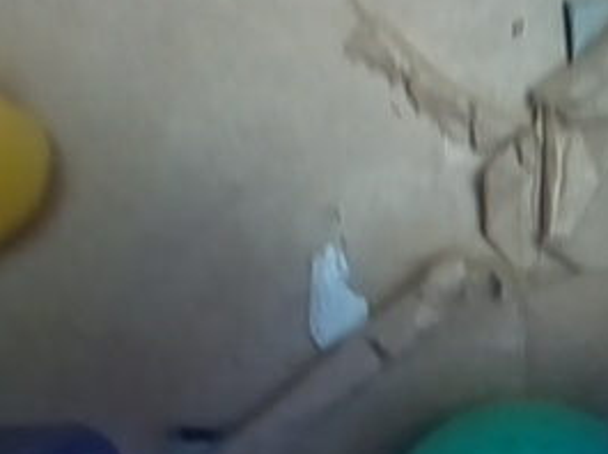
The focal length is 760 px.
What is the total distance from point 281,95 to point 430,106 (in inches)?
0.77

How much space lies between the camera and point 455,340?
103 mm

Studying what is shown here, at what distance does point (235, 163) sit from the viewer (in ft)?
0.328

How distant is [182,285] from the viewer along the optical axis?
0.101m

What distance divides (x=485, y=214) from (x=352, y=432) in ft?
0.114

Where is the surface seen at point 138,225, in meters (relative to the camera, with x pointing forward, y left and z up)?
(0.100, 0.021, 0.000)

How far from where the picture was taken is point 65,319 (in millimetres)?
101

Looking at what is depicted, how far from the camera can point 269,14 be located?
9.8 centimetres

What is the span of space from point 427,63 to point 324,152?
18 millimetres

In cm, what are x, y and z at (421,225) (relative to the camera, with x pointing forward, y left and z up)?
(10.1, -1.6, 0.0)

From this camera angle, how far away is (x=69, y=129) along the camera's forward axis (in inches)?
3.87

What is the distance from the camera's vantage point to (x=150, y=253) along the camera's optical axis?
10.1 cm

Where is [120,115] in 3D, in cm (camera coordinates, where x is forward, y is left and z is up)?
(9.8, 2.3, 1.4)

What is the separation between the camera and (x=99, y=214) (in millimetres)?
100

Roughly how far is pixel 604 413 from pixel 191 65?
0.242 ft

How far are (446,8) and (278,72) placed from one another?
0.024 metres

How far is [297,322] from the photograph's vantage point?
0.336ft

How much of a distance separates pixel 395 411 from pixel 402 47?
49 mm
